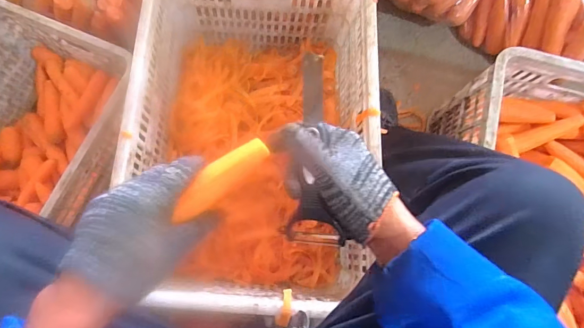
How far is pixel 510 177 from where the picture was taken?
421 millimetres

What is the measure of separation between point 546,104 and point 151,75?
826 mm

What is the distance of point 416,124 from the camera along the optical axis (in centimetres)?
94.7

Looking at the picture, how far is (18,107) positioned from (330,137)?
85.7 cm

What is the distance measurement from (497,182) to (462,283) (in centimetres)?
16.1

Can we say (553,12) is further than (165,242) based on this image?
Yes

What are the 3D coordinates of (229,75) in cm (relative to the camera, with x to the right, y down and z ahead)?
(-15.1, -21.0, 83.2)

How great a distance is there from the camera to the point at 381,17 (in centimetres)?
103.4

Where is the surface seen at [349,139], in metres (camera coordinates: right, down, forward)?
(0.054, -0.024, 0.353)

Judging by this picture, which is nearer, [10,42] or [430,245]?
[430,245]

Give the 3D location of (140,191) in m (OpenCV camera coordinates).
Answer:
(-0.130, 0.023, 0.297)

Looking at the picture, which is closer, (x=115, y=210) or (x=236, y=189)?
(x=115, y=210)

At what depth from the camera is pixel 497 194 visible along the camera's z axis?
0.414m

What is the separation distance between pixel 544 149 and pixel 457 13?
1.307 feet

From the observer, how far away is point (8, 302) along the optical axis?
0.353 metres

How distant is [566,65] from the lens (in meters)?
0.699

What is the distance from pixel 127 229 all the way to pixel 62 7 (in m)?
0.746

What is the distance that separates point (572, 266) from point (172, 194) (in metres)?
0.408

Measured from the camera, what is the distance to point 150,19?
0.619 meters

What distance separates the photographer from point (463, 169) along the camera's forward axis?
1.566 feet

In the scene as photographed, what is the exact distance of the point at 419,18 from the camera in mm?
1052

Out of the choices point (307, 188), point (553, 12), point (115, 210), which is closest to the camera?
point (115, 210)

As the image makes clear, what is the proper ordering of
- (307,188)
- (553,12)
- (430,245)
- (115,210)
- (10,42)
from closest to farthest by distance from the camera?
(115,210), (430,245), (307,188), (10,42), (553,12)
